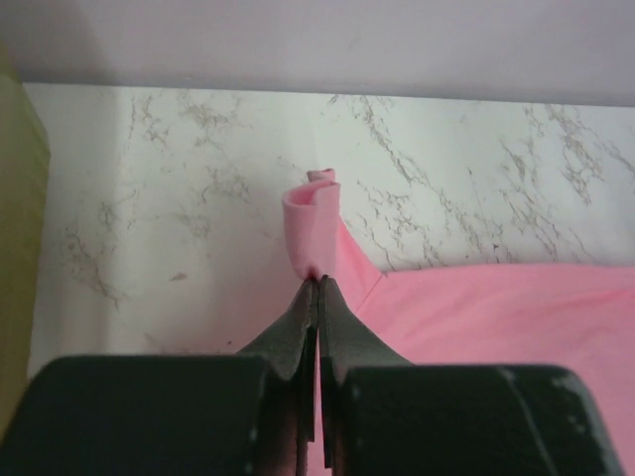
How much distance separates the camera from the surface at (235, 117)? 34.9 cm.
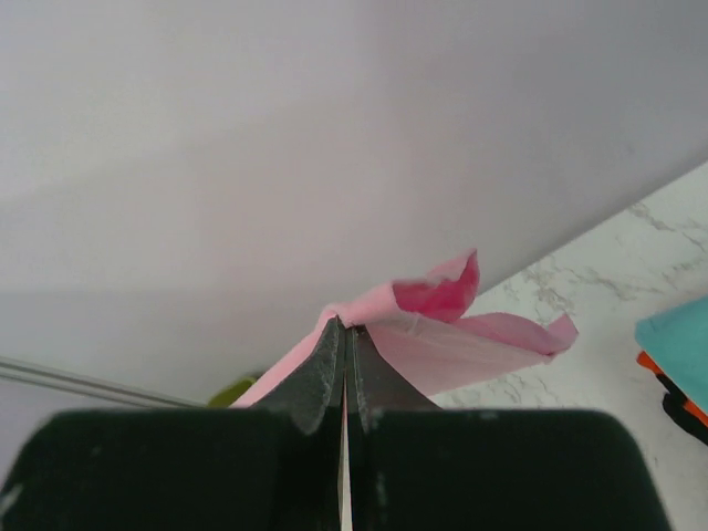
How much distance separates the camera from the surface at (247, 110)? 45.3 cm.
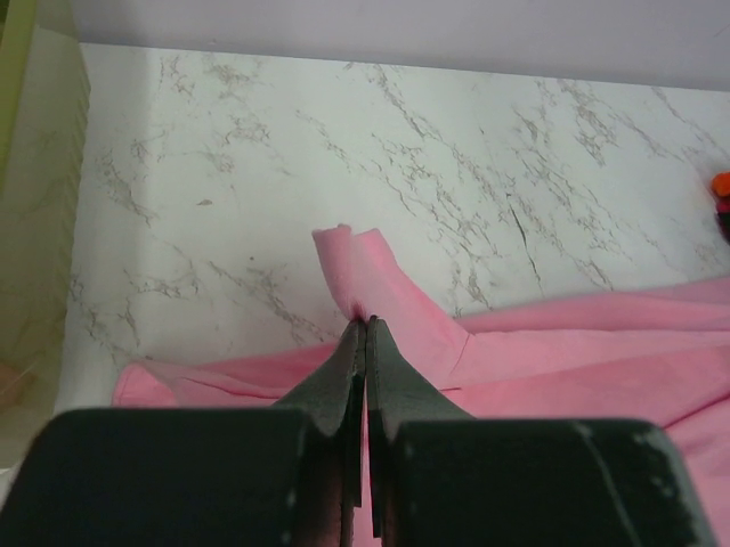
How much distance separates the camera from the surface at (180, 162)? 37.4 cm.
